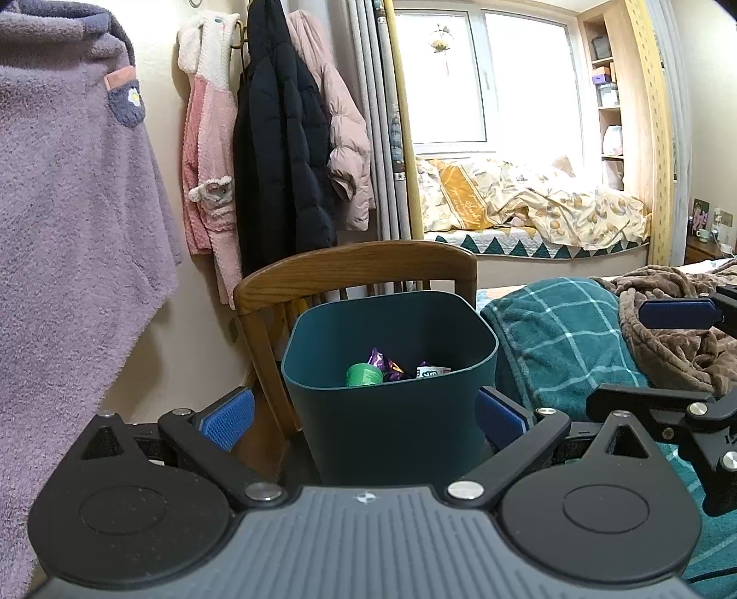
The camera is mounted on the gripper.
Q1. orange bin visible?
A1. nope

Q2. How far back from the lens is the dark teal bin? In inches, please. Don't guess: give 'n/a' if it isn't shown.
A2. 11.1

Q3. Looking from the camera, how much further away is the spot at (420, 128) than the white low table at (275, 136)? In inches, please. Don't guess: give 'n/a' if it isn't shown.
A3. n/a

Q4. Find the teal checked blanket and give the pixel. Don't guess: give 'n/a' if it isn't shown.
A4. (558, 341)

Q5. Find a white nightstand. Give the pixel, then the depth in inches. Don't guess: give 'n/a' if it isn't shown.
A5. n/a

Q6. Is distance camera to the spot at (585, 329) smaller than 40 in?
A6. yep

